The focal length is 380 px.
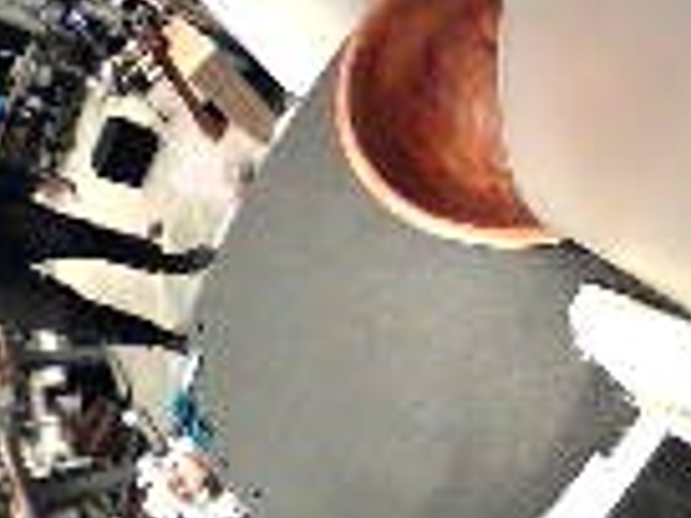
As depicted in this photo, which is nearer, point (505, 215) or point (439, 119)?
point (505, 215)

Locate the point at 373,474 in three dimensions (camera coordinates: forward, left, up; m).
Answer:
(0.268, -0.011, -0.156)

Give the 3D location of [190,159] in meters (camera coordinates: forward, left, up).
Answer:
(2.320, 0.906, 0.558)

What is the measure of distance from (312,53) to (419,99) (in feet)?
2.000

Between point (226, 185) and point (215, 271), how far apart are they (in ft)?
5.732

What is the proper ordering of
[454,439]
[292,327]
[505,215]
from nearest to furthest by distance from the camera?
[505,215]
[454,439]
[292,327]

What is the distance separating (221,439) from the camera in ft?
1.234

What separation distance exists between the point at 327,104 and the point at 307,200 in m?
0.088

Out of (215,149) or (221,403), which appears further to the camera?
(215,149)

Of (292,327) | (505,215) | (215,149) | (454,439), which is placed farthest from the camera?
(215,149)

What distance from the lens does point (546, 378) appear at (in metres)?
0.204

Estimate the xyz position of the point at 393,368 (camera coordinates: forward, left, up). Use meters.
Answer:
(0.269, -0.030, -0.075)

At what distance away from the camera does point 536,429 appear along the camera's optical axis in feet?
0.664

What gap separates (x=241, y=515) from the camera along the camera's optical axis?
47.36 inches

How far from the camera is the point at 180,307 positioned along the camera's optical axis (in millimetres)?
1969

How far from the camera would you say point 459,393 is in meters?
0.236

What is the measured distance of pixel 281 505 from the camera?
1.049ft

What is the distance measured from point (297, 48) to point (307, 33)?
0.129 feet

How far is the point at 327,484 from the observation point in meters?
0.292

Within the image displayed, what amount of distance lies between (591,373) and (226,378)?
319 millimetres

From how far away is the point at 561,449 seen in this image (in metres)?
0.191

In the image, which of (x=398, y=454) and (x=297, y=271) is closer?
(x=398, y=454)

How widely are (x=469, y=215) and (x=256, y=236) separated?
0.807 ft
